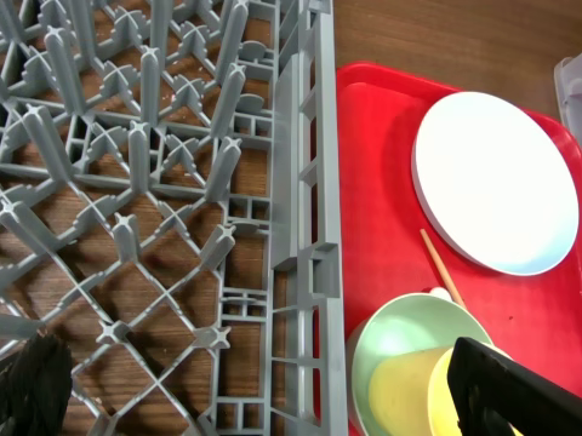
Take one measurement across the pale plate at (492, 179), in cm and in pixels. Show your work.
Actual size: about 18.1 cm
Edges: (425, 117), (565, 256)
Apparent size = sqrt((565 - 425)^2 + (256 - 117)^2) = 197 px
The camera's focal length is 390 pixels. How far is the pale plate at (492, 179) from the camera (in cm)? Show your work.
Depth = focal length * actual size / apparent size = 390 * 18.1 / 197 = 35.8 cm
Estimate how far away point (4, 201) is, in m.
0.237
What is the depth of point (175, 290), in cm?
26.5
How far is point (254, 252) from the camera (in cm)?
30.2
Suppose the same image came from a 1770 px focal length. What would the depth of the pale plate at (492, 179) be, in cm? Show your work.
Depth = focal length * actual size / apparent size = 1770 * 18.1 / 197 = 162.6 cm
